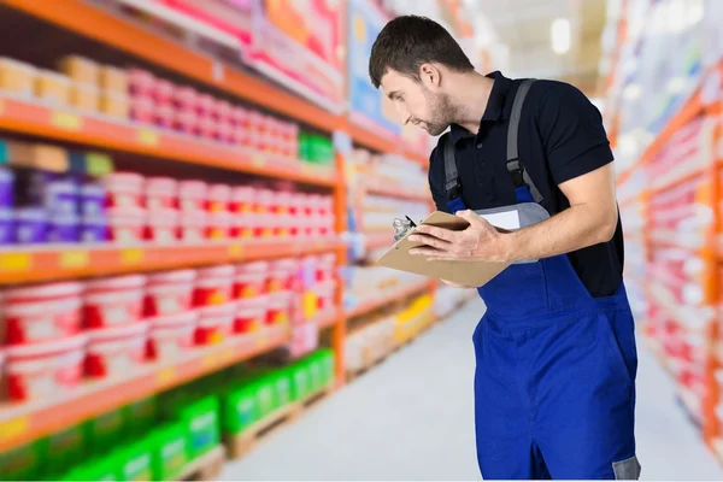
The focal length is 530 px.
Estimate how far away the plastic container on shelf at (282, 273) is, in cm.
314.2
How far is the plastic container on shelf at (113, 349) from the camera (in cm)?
204.1
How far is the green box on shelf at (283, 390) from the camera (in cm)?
313.9
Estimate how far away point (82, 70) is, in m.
1.938
